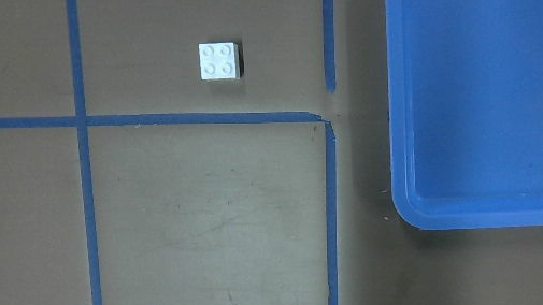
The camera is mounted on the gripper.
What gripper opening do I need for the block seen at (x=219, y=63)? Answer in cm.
Around 3.5 cm.

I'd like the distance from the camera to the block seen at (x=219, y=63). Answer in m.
Around 0.464 m.

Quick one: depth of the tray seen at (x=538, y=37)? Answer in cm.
Around 46.9 cm.

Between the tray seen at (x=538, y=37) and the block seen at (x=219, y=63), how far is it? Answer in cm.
Around 29.9 cm.

